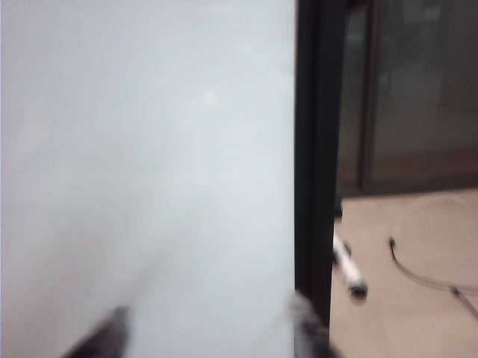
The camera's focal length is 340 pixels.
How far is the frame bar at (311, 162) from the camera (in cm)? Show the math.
Real size: about 3.7 cm
Opposite edges: (294, 162), (337, 163)
Size in the image = sqrt((337 - 294)^2 + (163 - 162)^2) = 43 px
Depth = focal length * real size / size in the image = 340 * 3.7 / 43 = 29.3 cm
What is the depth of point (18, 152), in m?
0.30
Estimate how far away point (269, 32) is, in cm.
27.1
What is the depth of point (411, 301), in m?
1.47
